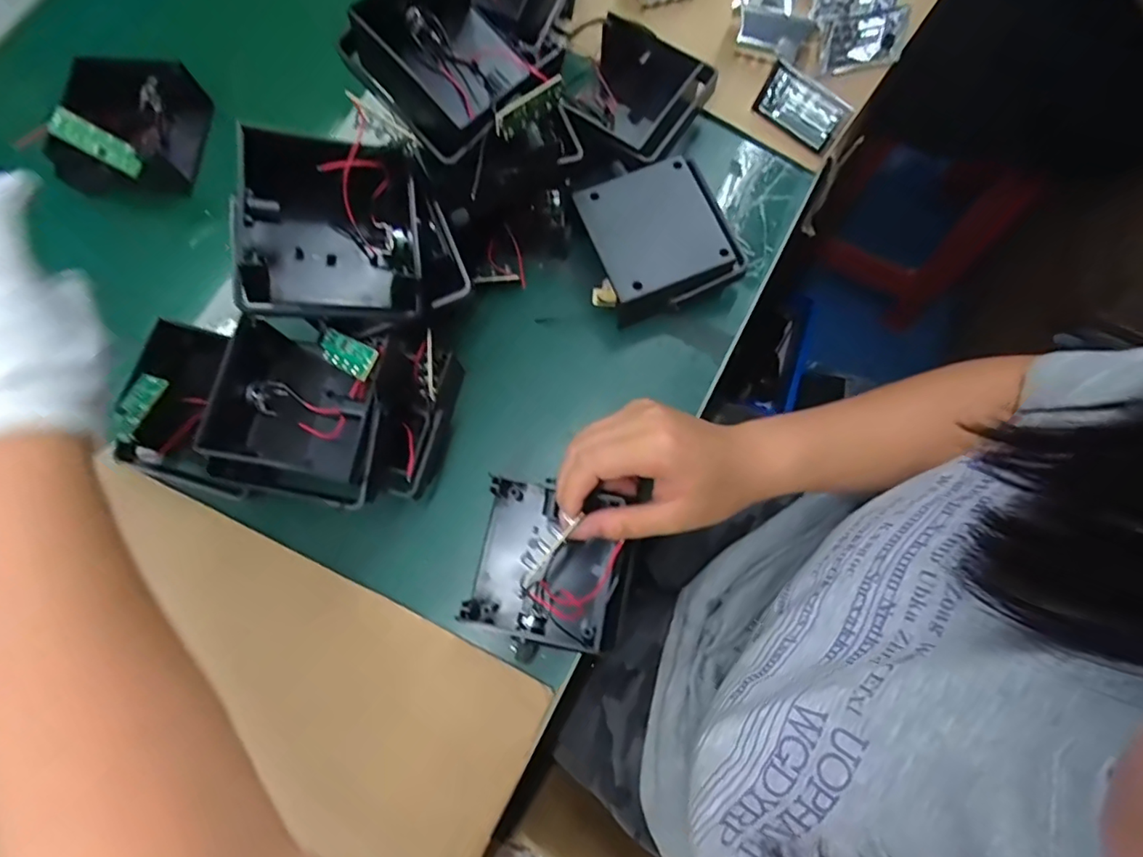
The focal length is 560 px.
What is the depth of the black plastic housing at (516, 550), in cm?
33.1
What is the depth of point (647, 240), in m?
0.352
